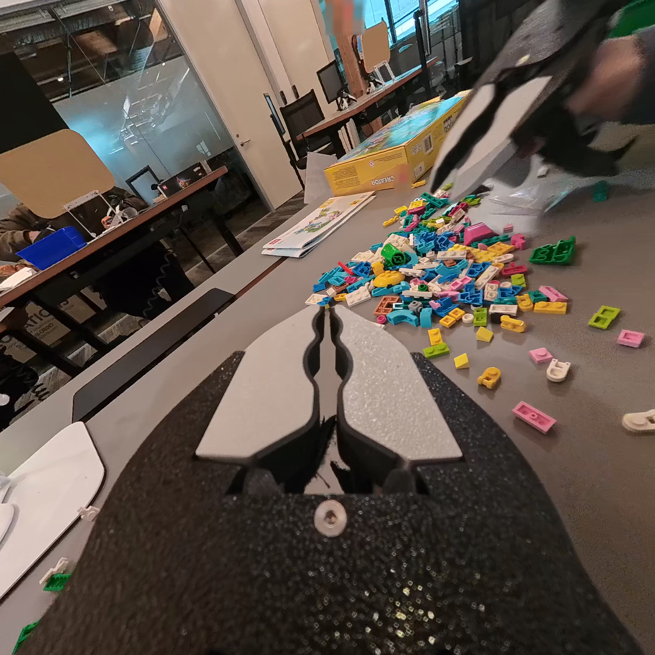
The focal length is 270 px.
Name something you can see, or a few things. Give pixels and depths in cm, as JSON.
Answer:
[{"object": "grey desk", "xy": [580, 471], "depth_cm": 11.9}]

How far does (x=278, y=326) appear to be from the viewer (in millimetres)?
108

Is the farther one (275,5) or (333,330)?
(275,5)

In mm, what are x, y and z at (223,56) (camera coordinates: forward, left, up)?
(3271, 1232, 3230)

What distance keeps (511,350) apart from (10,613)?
36.7 cm

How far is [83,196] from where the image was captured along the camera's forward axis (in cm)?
120.2

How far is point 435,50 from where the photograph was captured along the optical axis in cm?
453.3

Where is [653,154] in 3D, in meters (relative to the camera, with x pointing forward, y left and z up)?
(0.256, -0.303, 0.161)

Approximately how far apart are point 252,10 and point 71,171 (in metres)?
3.84

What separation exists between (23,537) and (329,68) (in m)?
4.14

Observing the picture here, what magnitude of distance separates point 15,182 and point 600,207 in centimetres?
170.1

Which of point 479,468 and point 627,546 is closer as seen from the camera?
point 479,468

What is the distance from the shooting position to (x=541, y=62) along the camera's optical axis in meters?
0.20

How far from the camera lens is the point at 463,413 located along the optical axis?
0.243 ft

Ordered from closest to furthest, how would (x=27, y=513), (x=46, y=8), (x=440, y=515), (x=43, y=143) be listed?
(x=440, y=515) < (x=27, y=513) < (x=43, y=143) < (x=46, y=8)

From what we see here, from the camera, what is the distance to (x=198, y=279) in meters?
3.07

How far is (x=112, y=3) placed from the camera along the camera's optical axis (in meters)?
2.62

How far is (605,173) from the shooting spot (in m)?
0.23
